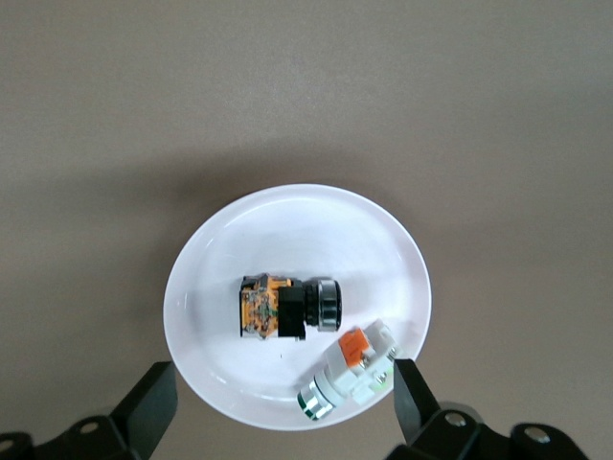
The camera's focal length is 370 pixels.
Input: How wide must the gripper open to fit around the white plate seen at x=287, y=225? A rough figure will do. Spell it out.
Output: Nineteen centimetres.
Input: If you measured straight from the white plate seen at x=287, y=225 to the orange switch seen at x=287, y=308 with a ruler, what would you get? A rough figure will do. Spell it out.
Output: Six centimetres.
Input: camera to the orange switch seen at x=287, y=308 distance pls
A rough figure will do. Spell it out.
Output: Twenty-four centimetres.
